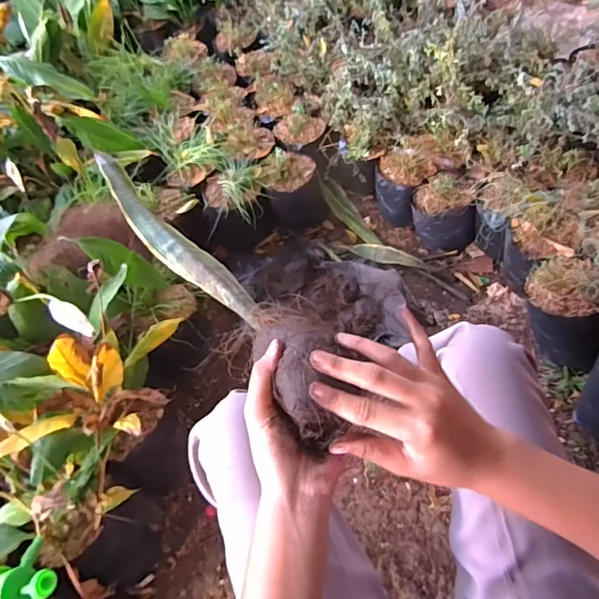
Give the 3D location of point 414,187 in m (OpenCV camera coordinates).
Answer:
(0.292, -0.282, 1.083)

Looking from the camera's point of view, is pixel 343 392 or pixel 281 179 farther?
pixel 281 179

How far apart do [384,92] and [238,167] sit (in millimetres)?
431

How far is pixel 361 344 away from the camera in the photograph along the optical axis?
13.15 inches

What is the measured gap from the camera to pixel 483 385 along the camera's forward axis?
0.451m

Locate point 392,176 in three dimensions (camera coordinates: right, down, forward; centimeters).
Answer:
(23.8, -31.0, 108.3)

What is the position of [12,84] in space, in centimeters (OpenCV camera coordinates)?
(-70.3, -54.7, 121.4)

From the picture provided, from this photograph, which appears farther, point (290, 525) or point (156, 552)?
point (156, 552)

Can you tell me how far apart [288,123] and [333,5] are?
0.494m

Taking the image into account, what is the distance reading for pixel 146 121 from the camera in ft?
4.367

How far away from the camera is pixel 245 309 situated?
426 millimetres

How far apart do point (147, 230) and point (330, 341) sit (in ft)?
0.878

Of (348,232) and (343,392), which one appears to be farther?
(348,232)

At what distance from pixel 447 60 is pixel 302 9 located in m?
0.547

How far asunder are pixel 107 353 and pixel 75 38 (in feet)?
4.124

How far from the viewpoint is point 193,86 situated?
1450 millimetres

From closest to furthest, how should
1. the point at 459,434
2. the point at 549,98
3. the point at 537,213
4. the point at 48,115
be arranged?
1. the point at 459,434
2. the point at 537,213
3. the point at 549,98
4. the point at 48,115

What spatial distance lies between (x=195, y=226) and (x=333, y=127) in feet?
1.461

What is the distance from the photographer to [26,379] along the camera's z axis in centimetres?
80.7

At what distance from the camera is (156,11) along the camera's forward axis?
5.069 feet

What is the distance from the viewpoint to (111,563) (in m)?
0.850

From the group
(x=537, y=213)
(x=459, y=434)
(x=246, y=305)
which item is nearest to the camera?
(x=459, y=434)

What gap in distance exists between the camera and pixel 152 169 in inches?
49.27
